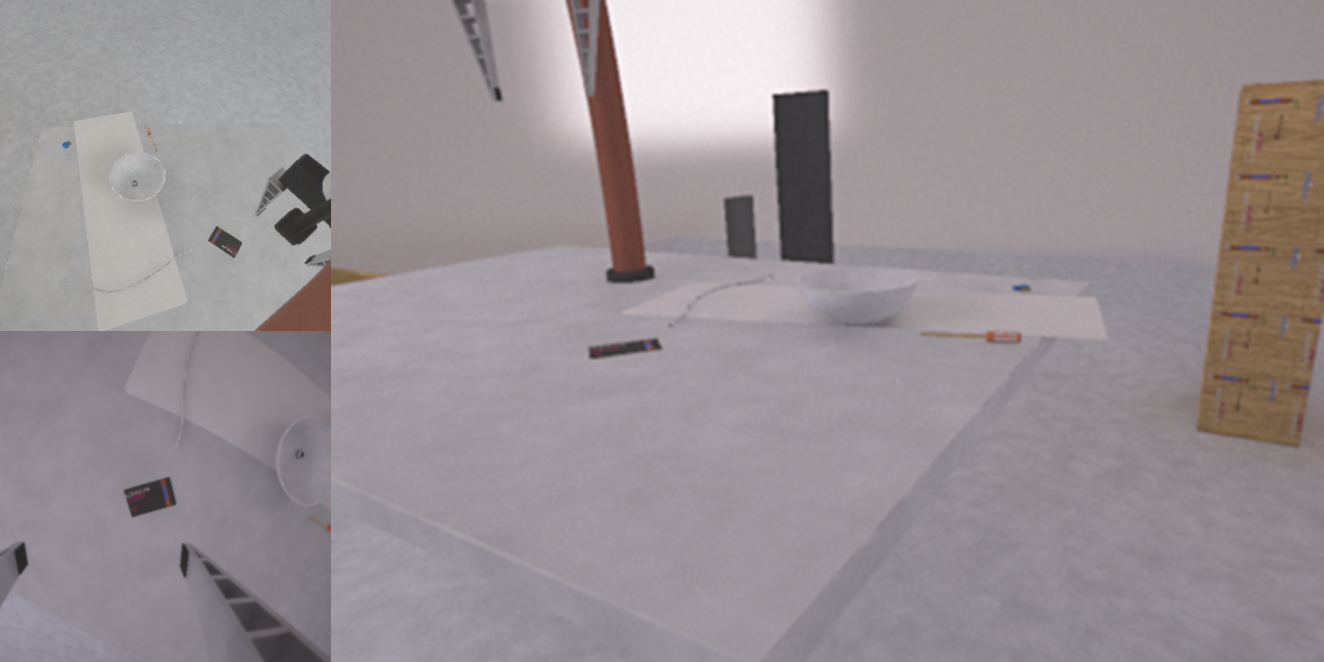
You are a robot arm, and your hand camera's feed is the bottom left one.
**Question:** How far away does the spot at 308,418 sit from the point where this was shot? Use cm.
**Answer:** 41.2 cm.

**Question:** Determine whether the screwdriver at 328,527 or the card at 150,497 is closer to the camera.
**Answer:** That would be the card.

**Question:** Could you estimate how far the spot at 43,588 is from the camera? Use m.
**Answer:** I'd estimate 0.457 m.

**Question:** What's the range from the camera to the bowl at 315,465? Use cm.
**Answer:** Somewhere near 48.4 cm.

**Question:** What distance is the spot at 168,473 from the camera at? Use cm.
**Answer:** The camera is 44.8 cm from the spot at 168,473.

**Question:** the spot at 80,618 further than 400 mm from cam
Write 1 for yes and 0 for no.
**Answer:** 1

